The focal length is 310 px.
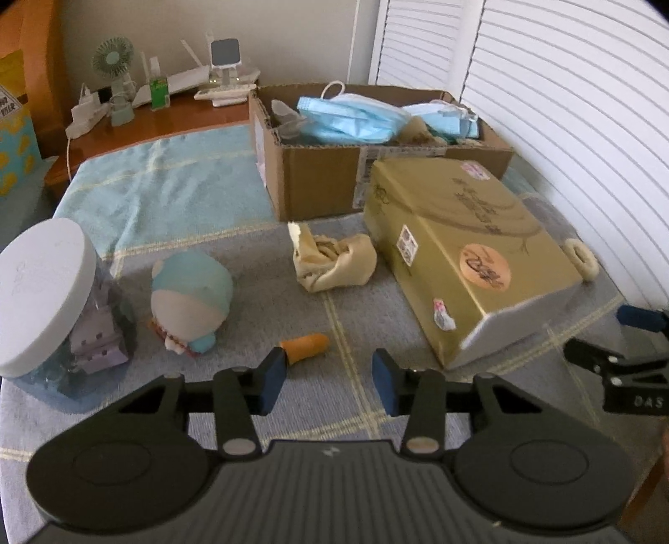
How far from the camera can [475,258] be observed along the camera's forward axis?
142 millimetres

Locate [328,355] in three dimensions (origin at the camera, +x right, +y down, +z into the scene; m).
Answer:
(-0.001, 0.042, 0.171)

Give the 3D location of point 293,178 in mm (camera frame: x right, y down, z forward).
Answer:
(-26, -69, 203)

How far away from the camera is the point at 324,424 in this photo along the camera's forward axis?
14.5cm

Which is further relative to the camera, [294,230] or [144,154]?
[144,154]

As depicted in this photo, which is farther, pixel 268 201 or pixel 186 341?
pixel 268 201

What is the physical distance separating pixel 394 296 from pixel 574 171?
0.977ft

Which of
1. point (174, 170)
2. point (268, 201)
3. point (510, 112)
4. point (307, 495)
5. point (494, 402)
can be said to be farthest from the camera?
point (510, 112)

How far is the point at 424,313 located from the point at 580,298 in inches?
6.65

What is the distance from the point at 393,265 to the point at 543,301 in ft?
0.322

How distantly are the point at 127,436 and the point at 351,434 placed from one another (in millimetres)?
113

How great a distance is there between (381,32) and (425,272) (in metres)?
0.842

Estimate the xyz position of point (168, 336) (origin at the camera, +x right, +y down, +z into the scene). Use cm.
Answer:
(-8.5, 2.9, 14.5)

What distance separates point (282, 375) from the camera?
125 millimetres

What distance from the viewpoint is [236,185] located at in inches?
10.45

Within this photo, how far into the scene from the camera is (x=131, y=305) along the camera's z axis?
176mm

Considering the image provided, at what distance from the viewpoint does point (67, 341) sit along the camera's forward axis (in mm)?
118

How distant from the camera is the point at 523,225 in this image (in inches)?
6.55

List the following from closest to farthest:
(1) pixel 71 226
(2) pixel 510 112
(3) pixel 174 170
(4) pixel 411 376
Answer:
(4) pixel 411 376 → (1) pixel 71 226 → (3) pixel 174 170 → (2) pixel 510 112

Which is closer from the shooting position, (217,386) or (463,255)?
(217,386)

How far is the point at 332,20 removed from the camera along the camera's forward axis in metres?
0.650

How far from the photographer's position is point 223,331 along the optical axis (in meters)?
0.174

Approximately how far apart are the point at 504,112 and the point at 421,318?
379 mm
